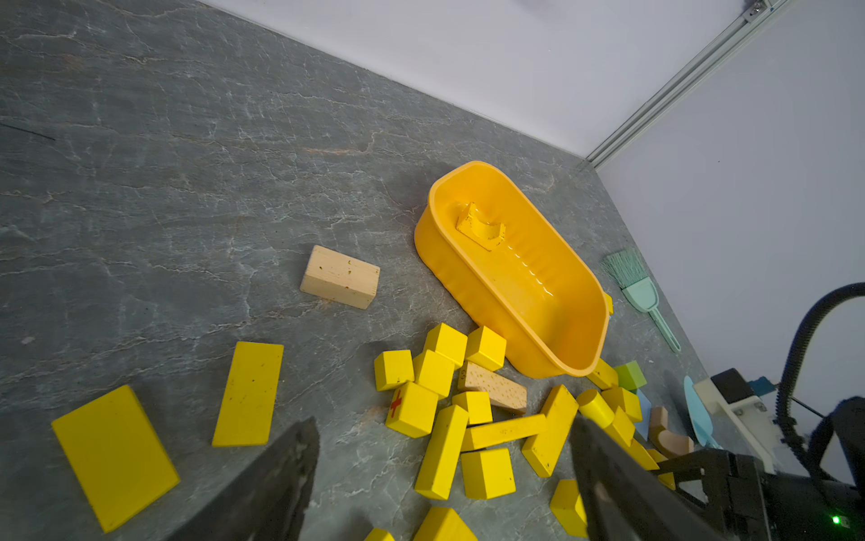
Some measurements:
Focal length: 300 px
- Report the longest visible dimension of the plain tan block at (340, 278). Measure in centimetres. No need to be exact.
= 6
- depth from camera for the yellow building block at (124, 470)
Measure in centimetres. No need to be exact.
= 16
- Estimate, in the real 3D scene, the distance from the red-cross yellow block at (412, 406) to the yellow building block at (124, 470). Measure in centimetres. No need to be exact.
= 17
